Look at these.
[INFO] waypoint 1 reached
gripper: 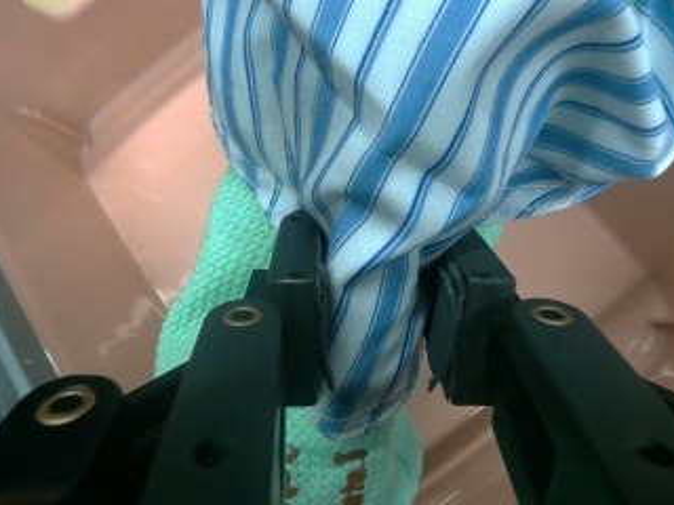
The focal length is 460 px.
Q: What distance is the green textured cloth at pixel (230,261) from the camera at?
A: 112 millimetres.
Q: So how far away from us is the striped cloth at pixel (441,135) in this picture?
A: I'd estimate 71 millimetres.
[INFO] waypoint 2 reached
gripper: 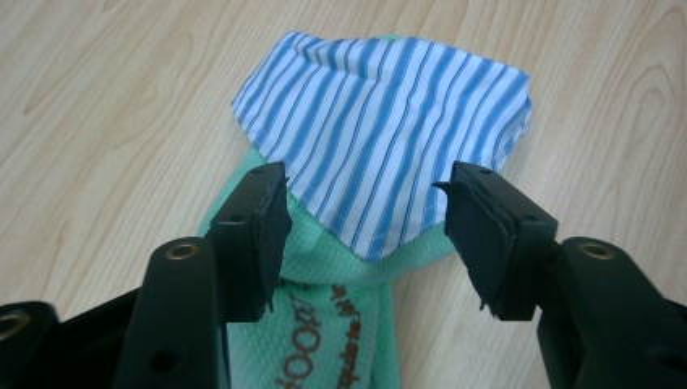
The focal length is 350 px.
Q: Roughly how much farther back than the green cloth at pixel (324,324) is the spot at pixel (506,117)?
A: 30 millimetres farther.
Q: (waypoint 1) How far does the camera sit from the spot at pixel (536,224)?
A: 197 millimetres.
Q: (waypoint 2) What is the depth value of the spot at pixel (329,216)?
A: I'd estimate 123 millimetres.
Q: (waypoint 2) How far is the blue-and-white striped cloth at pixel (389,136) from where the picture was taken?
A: 132 millimetres or so.
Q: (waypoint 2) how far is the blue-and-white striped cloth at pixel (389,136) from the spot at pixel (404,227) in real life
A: Close to 34 millimetres.
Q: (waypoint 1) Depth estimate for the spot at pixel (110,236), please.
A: Its depth is about 223 millimetres.
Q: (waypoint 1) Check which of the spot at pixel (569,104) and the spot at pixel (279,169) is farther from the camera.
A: The spot at pixel (279,169).
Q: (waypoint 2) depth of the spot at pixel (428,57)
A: It's about 147 millimetres away.
